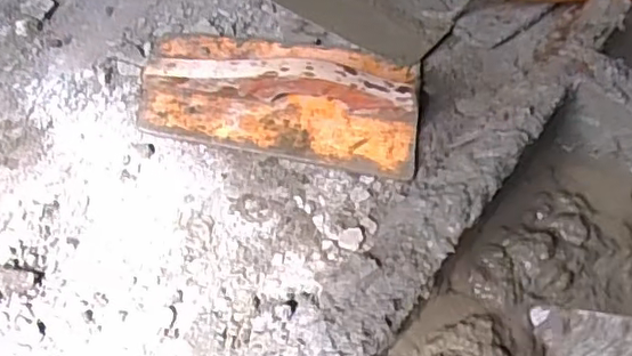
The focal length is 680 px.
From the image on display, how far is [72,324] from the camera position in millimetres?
577

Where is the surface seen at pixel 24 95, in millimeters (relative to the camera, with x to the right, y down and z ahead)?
(-303, -86, 704)

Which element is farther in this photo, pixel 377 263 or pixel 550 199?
pixel 550 199

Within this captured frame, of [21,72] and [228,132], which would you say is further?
[21,72]

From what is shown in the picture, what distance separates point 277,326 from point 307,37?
1.072ft

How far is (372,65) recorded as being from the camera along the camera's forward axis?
70.5 cm

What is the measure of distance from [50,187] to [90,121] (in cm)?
8.1

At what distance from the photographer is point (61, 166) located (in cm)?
66.0

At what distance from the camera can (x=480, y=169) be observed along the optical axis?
1.729ft

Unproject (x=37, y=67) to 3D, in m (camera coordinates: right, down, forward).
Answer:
(-0.298, -0.117, 0.722)

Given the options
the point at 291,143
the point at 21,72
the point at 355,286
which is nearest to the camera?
the point at 355,286

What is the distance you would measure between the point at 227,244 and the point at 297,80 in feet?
0.54

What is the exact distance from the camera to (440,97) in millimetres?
708

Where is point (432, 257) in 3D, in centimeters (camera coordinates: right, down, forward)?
(8.5, 5.8, 49.3)

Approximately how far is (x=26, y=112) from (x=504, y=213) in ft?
1.59

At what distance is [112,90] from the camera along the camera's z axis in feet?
2.31

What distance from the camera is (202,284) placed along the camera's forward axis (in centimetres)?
59.6

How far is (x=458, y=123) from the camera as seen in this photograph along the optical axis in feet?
2.26

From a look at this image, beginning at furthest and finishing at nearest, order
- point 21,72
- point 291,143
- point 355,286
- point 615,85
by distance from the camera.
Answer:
1. point 21,72
2. point 291,143
3. point 615,85
4. point 355,286

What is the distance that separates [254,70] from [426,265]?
25.7cm

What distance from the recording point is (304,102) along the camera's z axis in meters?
0.67

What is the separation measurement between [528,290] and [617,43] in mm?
336
